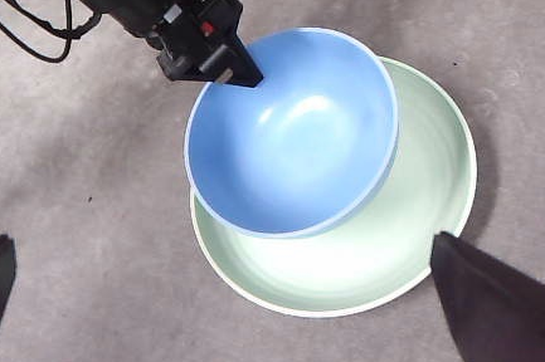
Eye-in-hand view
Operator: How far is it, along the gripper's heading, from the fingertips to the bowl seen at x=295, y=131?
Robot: Something like 26.4 cm.
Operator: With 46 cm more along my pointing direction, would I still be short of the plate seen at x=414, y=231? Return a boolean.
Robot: False
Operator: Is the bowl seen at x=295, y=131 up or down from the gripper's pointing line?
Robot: You'd move down.
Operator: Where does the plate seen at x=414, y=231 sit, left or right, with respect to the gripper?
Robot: The answer is right.
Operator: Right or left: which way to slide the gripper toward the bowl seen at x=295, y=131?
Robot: Right, I think.
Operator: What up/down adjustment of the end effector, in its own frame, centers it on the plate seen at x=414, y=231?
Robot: Move 13.0 cm down.
